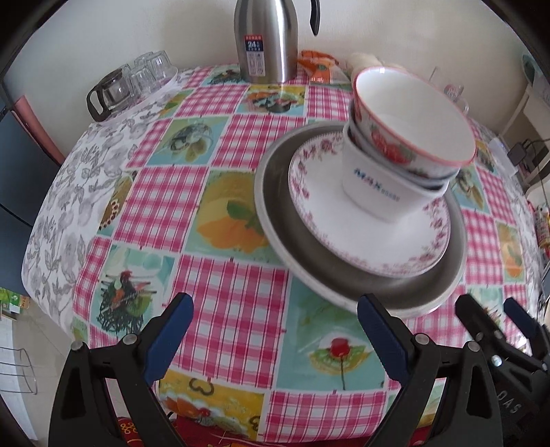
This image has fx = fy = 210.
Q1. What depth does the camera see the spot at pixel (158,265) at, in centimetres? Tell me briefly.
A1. I'd say 21.8 centimeters.

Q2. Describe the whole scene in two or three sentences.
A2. A table is covered with a patchwork-patterned cloth of pink checks and fruit and flower pictures. Crockery with red decoration sits in a round metal dish, with glassware and a metal flask toward the back. Black gripper parts reach in from the bottom of the view.

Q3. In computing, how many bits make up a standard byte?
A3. Eight bits

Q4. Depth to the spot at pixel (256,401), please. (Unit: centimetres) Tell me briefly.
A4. The depth is 15.9 centimeters.

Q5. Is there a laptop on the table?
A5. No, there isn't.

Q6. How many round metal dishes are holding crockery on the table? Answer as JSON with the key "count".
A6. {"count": 1}

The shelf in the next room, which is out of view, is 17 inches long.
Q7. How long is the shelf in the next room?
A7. The shelf is 17 inches long.

